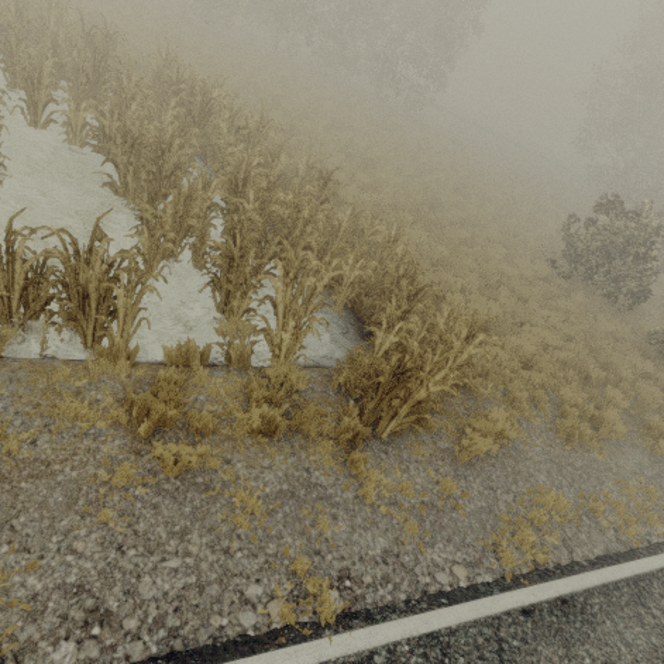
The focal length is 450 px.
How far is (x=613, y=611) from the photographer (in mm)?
5995

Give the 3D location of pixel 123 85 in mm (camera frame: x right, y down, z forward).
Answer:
(-5218, -6192, 10766)

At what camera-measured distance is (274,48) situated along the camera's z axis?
101 feet

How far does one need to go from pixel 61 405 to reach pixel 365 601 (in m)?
3.85

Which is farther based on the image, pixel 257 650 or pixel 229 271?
pixel 229 271

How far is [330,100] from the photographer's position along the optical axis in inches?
991

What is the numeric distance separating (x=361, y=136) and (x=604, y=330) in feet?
47.7

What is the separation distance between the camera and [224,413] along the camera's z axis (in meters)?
5.89

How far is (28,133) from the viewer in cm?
1013

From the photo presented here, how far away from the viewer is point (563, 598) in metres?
5.83

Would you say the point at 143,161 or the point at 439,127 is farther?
the point at 439,127

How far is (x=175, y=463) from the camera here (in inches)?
203

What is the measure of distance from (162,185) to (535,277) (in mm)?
12750

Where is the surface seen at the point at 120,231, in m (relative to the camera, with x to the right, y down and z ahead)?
(-4.18, -2.01, 8.79)

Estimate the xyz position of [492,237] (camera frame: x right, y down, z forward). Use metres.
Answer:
(6.04, -3.61, 16.64)

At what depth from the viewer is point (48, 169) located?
30.9 ft

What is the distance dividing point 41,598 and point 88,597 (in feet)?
1.11

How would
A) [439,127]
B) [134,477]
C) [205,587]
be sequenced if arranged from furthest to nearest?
[439,127], [134,477], [205,587]

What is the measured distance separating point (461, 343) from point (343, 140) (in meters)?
15.1

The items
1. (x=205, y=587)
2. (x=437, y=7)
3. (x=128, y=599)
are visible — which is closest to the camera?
(x=128, y=599)

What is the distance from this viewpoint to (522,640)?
516 centimetres

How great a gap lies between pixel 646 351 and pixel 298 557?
546 inches

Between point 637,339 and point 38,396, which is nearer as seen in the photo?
point 38,396
